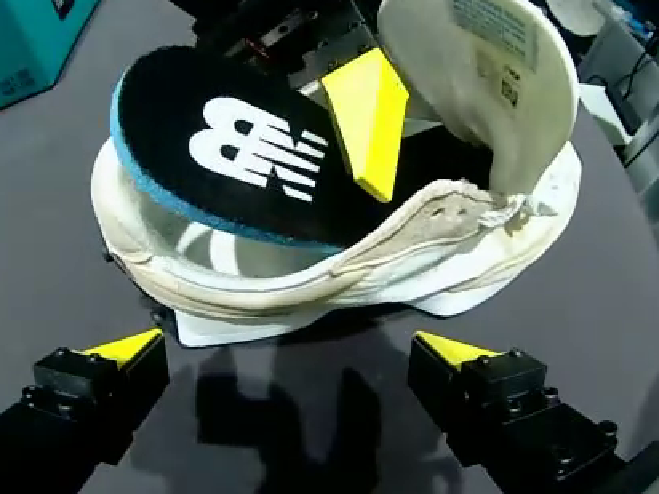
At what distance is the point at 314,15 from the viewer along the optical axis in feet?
0.362

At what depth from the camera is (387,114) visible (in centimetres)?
9.2

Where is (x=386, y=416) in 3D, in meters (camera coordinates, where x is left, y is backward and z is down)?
(-0.033, -0.174, 0.097)

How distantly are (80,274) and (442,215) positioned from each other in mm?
220

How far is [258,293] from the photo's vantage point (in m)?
0.113

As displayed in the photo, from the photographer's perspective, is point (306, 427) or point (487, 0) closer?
point (487, 0)

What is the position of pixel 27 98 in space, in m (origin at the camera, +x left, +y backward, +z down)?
(0.340, -0.239, -0.161)

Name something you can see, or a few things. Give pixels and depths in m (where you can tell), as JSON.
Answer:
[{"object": "shoe", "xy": [331, 256]}, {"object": "insole", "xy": [227, 146], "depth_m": 0.078}, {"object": "tongue", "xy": [475, 26], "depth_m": 0.078}]

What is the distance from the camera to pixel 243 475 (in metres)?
0.154

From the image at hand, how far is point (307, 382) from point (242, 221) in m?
0.131

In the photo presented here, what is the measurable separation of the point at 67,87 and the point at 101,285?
0.238 meters

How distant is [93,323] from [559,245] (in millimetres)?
336

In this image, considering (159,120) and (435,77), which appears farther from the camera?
(435,77)

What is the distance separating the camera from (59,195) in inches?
7.97

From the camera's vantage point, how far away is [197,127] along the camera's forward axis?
0.238 feet

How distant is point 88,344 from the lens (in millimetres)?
168

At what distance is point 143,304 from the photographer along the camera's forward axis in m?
0.183

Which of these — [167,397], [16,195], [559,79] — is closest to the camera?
[559,79]
